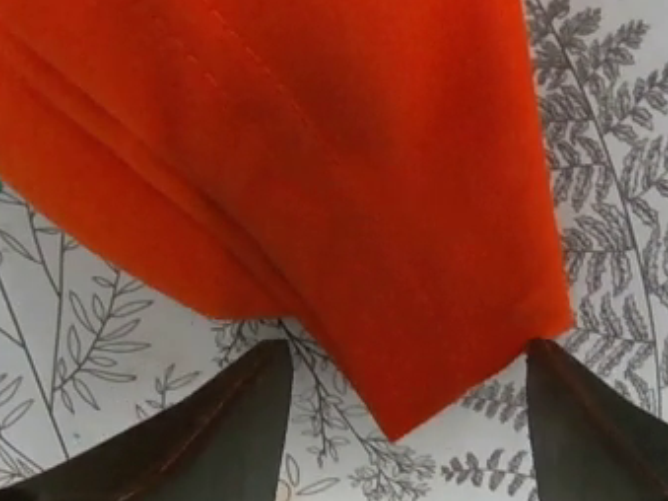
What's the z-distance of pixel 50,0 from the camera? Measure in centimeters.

11.5

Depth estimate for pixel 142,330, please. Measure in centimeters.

15.1

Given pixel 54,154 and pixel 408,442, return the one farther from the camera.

pixel 408,442

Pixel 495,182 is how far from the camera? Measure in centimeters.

13.0

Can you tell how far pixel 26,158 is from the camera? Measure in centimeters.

13.0

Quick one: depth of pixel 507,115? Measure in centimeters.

12.6

